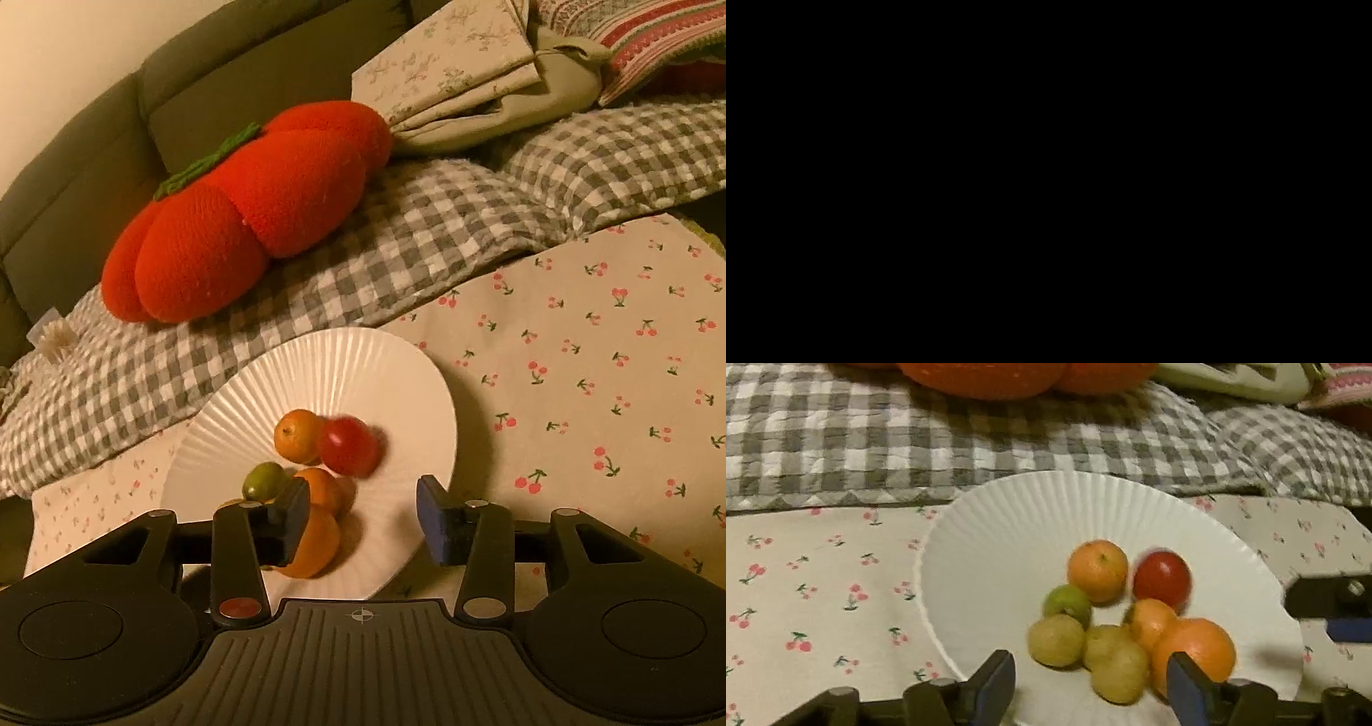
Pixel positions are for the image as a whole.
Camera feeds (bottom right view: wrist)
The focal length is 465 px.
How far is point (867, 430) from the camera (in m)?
0.29
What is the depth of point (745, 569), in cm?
22.2
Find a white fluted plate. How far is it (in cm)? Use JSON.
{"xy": [998, 533], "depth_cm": 26.5}
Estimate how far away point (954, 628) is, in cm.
19.5
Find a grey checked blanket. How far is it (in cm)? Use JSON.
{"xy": [755, 415], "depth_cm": 25.2}
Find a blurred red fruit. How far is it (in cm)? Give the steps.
Location: (1161, 579)
Edge pixels: (1135, 568), (1191, 588)
Size in the image = √((1191 - 1135)² + (588 - 568)²) = 59 px
Real size ≈ 3.4 cm
Distance from the camera = focal length × real size / size in the image = 465 × 3.4 / 59 = 26.8 cm
